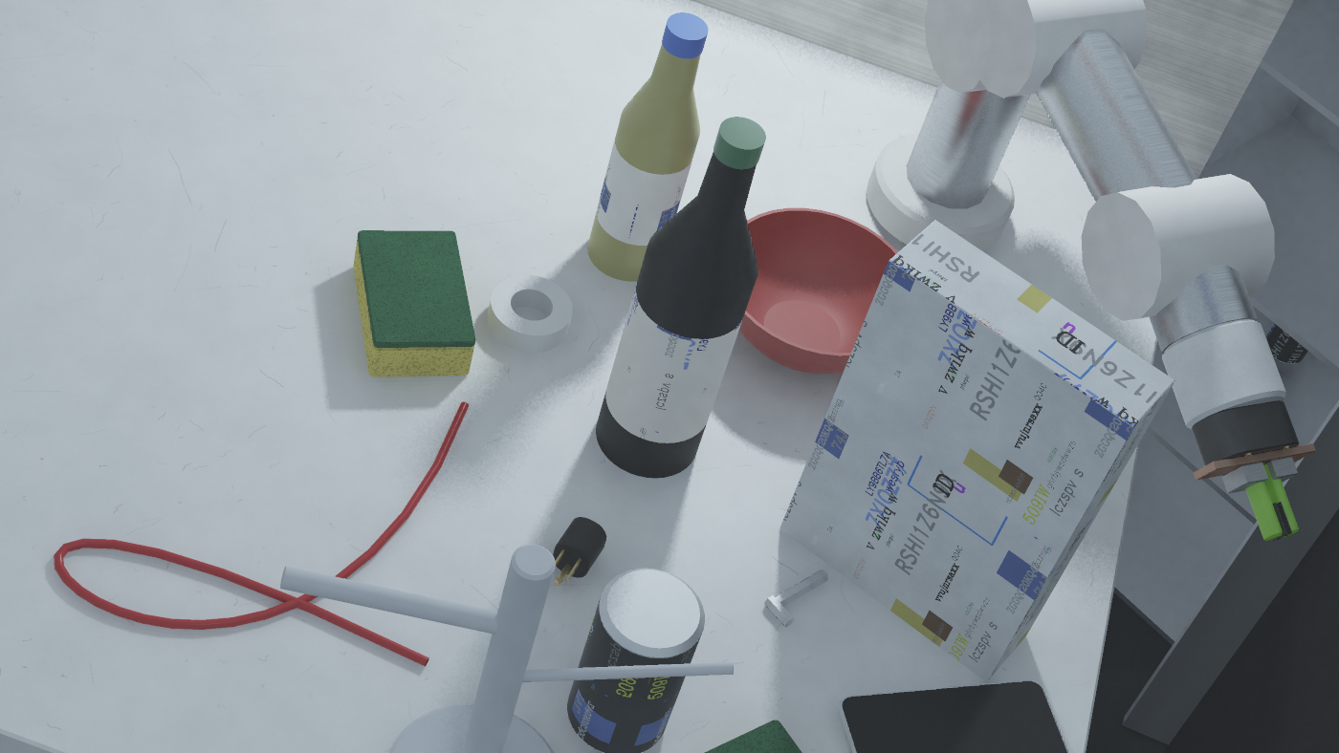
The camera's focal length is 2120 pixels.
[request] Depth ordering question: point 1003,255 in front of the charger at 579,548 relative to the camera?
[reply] no
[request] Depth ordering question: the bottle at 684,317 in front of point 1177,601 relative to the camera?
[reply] yes
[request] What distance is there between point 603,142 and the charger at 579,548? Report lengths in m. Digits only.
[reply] 0.45
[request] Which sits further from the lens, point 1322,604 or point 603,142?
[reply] point 1322,604
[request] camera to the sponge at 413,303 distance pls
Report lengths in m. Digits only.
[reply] 1.53
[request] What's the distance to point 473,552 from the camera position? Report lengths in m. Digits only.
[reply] 1.45
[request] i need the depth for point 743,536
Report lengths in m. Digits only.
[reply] 1.50
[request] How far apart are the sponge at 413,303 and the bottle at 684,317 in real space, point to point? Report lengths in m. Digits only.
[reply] 0.24
